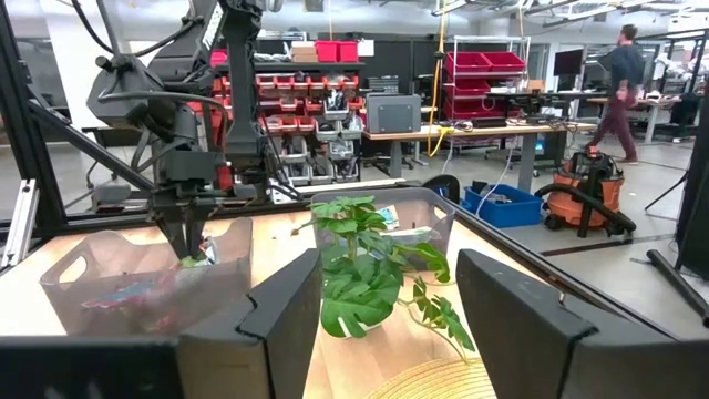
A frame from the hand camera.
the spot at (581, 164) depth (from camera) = 2.47 m
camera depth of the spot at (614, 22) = 4.86 m
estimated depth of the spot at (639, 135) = 5.29 m
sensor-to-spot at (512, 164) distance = 3.81 m
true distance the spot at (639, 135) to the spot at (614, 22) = 1.68 m
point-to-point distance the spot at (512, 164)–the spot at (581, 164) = 1.35 m
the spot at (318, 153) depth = 2.40 m
